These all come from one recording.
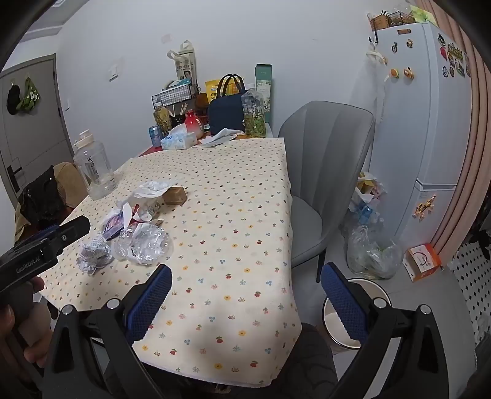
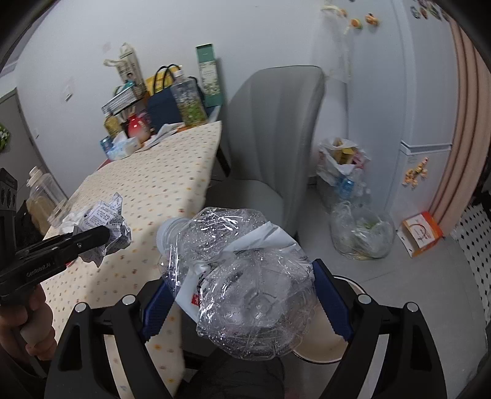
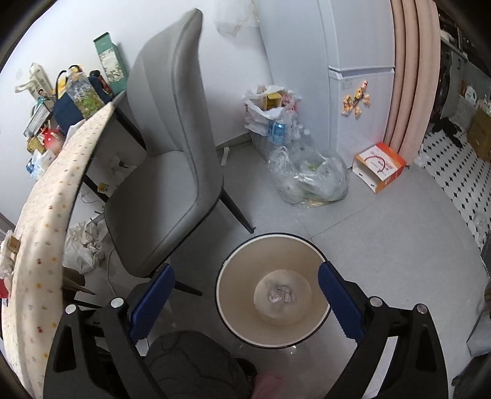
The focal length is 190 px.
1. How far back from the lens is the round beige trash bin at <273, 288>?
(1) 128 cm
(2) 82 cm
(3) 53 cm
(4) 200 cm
3
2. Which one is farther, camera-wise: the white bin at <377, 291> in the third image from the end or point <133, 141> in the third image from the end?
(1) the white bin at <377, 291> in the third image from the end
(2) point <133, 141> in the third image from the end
2
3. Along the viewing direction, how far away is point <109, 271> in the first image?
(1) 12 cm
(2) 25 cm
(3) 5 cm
2
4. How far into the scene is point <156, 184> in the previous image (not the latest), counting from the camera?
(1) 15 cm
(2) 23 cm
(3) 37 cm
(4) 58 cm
3
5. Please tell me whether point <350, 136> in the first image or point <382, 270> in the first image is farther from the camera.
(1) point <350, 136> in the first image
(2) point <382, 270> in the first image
2
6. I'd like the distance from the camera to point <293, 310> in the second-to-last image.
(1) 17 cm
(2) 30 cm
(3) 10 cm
3
